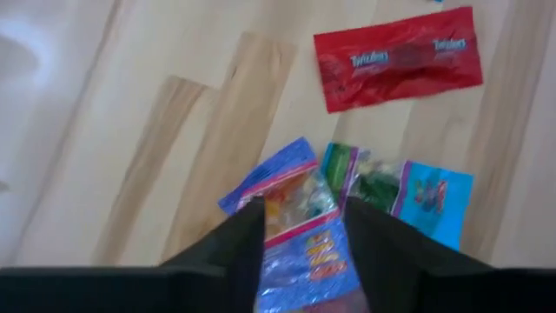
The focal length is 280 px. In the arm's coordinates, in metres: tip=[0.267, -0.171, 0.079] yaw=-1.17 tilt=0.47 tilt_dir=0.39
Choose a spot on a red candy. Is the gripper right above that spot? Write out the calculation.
Red candy: at (408, 57)
Where the gripper would land: (295, 201)
Error right in the image ≈ 0.078 m
Error up in the image ≈ 0.097 m
Image right, in the arm's axes = (cos(yaw), sin(yaw)) = (cos(-1.17), sin(-1.17)) = (0.390, -0.921)
Image up, in the arm's axes = (-sin(yaw), cos(yaw)) = (0.921, 0.390)
Move = error right × image right + error up × image up = 0.078 × (0.390, -0.921) + 0.097 × (0.921, 0.390) = (0.120, -0.034) m
Goal = tip + move = (0.267, -0.171) + (0.120, -0.034) = (0.387, -0.205) m
Distance to move = √(0.120² + (-0.034)²) = 0.125 m
Lined up (within 0.02 m)? 0.125 ≥ 0.02, so no
